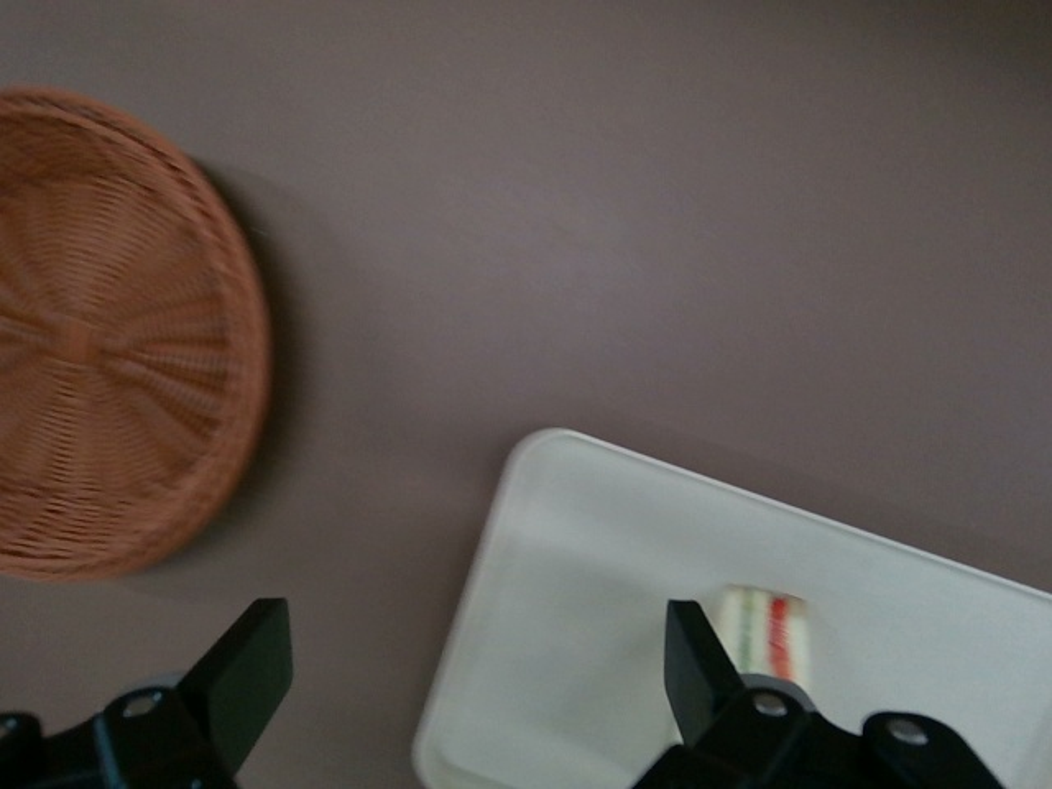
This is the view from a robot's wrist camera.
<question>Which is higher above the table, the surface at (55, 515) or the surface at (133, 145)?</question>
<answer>the surface at (133, 145)</answer>
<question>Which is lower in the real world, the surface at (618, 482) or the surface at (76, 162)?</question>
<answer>the surface at (618, 482)</answer>
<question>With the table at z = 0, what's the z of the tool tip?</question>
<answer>0.244 m</answer>
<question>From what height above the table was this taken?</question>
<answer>0.400 m</answer>
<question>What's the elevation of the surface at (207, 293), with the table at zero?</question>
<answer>0.015 m</answer>
